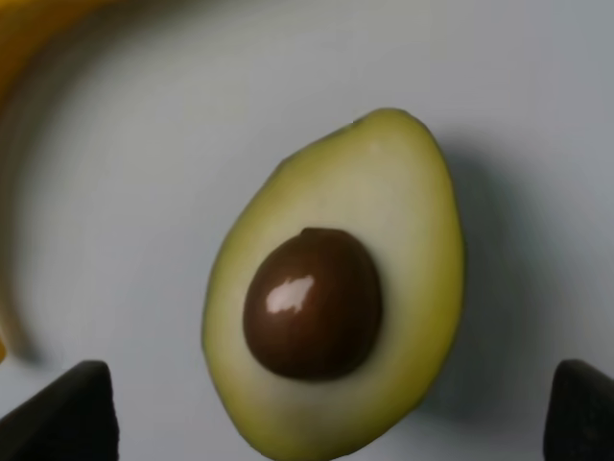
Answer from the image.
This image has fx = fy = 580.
Is there an avocado in this image? (Y/N)
Y.

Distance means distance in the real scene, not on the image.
What distance is there between point x=66, y=65 and point x=224, y=88? Tell me briefly.
About 4.9 cm, straight-line.

